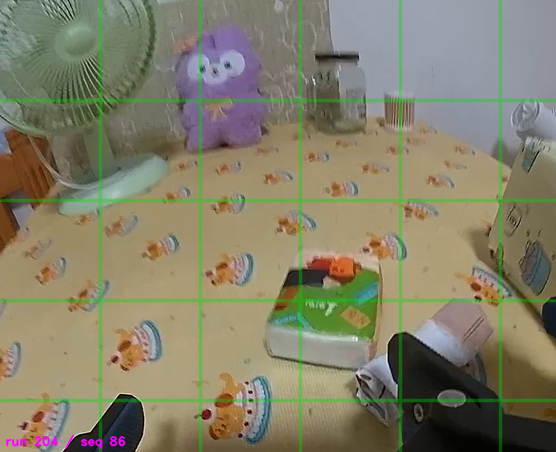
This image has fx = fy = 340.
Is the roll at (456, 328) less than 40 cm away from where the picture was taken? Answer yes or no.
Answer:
yes
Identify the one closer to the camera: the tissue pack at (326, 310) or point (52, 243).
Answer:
tissue pack at (326, 310)
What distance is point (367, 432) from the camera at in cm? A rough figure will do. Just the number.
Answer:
13
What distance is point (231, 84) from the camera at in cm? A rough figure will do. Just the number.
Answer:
50
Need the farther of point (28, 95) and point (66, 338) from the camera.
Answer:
point (28, 95)
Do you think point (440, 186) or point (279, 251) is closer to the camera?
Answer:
point (279, 251)
